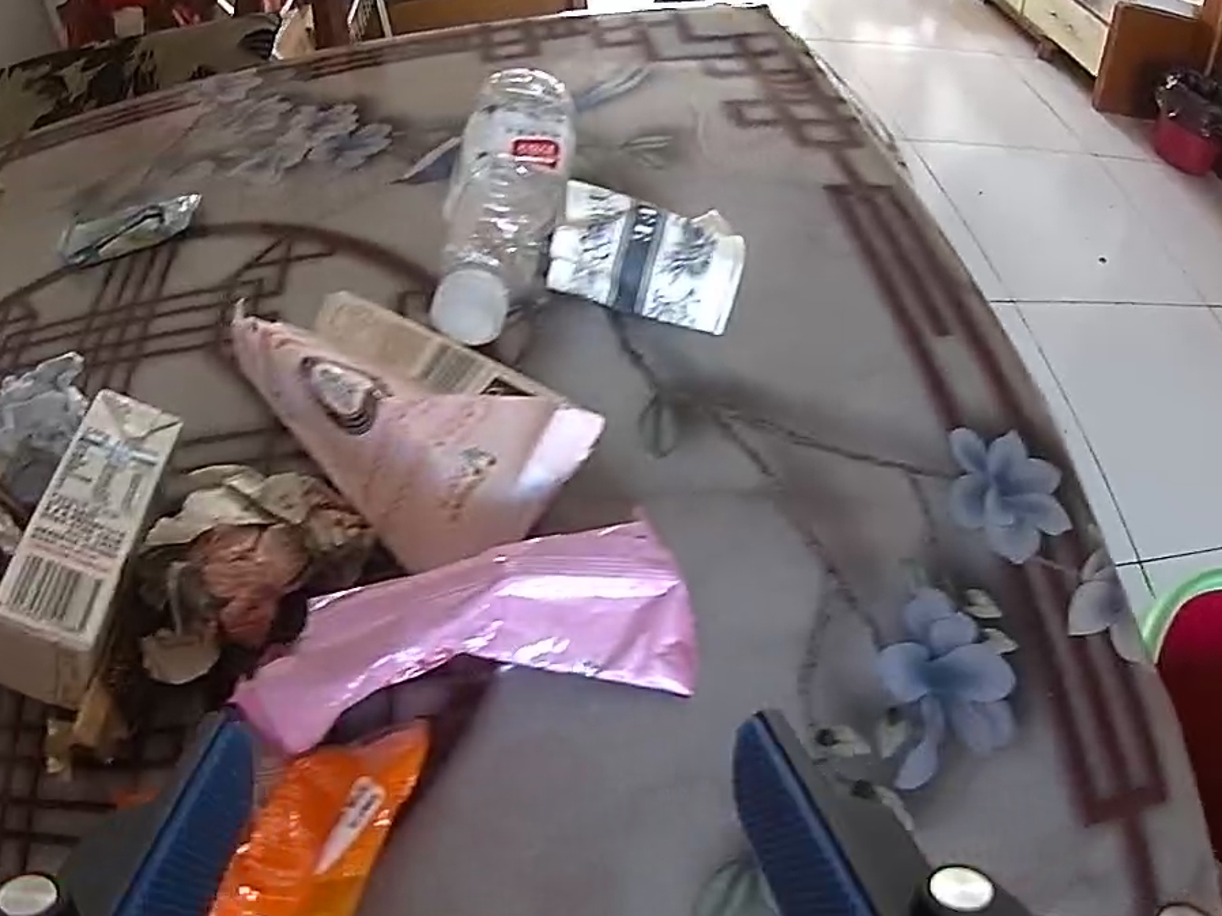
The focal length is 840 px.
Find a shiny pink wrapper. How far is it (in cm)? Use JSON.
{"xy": [502, 636], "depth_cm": 25.9}
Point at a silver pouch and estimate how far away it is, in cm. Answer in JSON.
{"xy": [645, 255], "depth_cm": 34.6}
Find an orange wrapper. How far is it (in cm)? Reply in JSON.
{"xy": [298, 881], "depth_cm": 20.2}
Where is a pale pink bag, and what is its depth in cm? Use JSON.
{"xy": [421, 445], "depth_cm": 28.7}
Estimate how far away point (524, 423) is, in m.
0.283
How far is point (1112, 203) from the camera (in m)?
1.531
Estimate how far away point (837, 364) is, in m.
0.347
